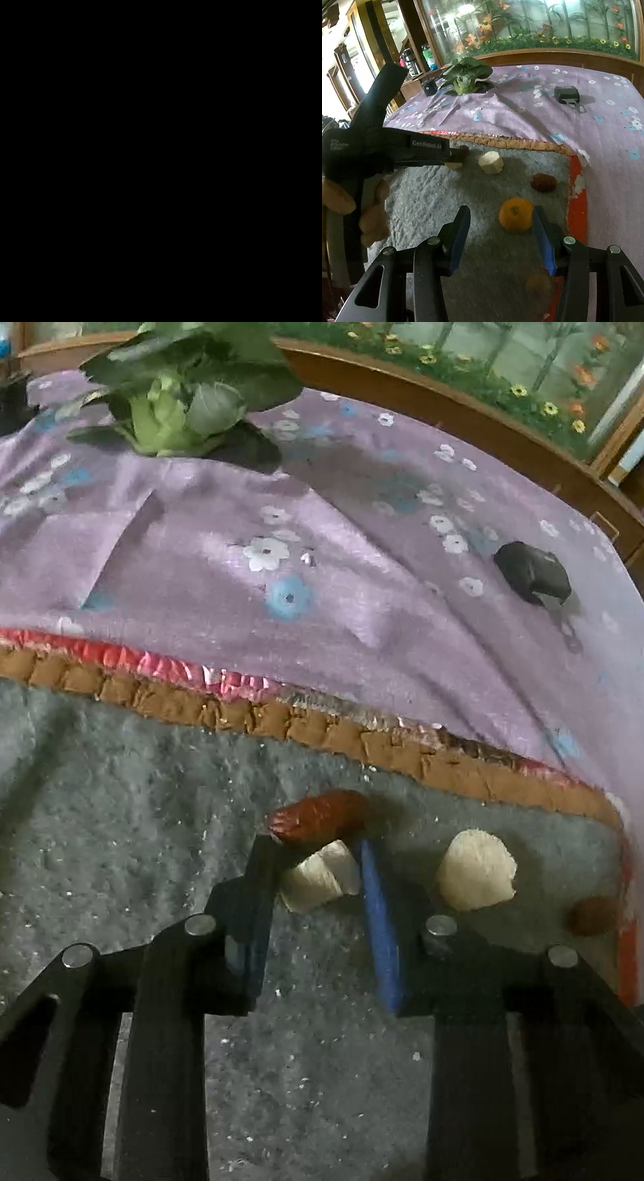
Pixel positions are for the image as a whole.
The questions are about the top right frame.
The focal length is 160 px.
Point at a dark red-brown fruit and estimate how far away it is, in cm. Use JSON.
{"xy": [542, 183], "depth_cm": 16.2}
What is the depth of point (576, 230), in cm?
13.1
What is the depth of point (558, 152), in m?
0.187
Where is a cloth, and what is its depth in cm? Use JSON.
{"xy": [626, 154], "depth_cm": 17.3}
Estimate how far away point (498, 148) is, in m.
0.227
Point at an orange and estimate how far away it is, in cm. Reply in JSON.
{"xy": [516, 214], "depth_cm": 13.3}
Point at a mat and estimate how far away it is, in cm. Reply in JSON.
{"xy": [445, 193], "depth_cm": 19.9}
